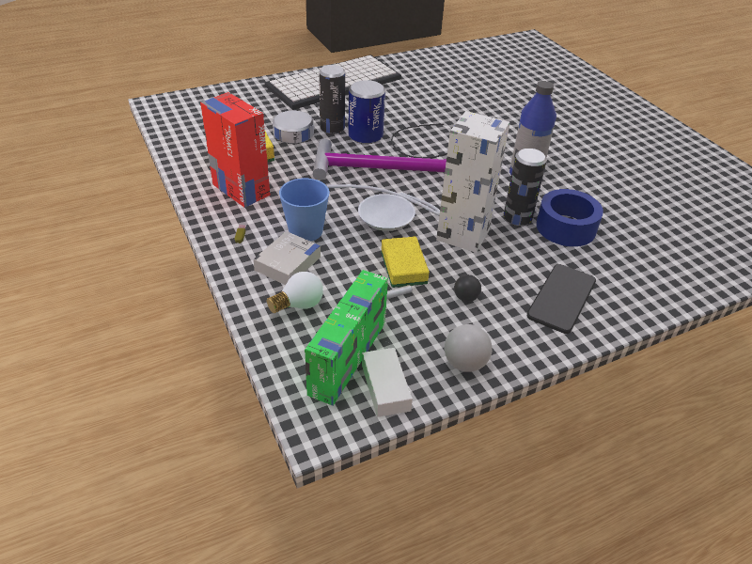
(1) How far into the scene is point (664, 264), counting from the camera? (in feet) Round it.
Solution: Its depth is about 4 ft.
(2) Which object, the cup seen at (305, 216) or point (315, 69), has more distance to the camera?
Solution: My answer is point (315, 69).
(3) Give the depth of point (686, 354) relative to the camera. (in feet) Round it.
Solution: The depth is 6 ft.
